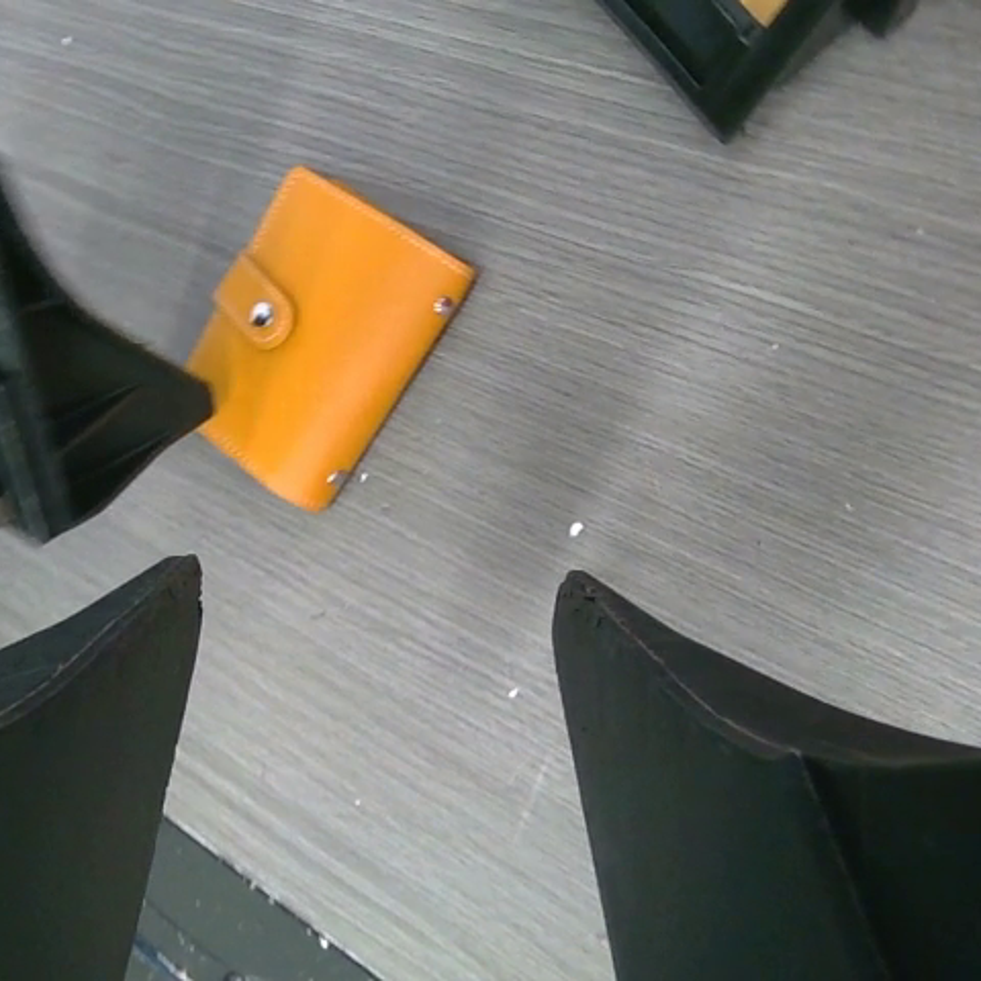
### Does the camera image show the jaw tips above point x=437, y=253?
no

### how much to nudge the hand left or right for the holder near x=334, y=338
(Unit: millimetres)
left by 16 mm

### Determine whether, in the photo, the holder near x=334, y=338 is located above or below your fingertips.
above

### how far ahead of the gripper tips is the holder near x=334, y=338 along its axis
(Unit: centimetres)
13.8 cm

